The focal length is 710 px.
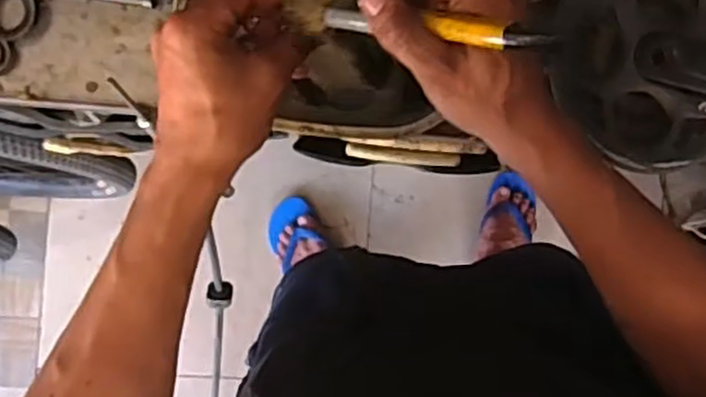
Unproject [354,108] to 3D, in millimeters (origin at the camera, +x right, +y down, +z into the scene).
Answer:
(5, -74, 582)

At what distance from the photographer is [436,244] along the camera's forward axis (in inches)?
56.52

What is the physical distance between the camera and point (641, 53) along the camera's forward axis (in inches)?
20.30

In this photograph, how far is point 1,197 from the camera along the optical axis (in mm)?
1406

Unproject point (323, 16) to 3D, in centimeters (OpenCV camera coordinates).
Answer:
(-1.5, -11.0, 42.9)

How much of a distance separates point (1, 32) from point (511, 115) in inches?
15.76

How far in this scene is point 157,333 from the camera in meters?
0.423

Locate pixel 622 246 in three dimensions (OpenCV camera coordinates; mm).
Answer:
(160, 29, 401)

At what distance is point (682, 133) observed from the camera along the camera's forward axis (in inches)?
20.78

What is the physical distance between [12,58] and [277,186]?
2.922 ft

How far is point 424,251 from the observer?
144.3 cm

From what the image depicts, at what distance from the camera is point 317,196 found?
143.3cm

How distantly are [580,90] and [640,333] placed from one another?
20.7 centimetres

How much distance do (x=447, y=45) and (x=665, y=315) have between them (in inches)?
7.91

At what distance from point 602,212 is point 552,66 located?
0.153 m

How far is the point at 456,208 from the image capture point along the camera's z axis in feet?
4.695

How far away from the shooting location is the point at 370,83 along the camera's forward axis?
22.68 inches
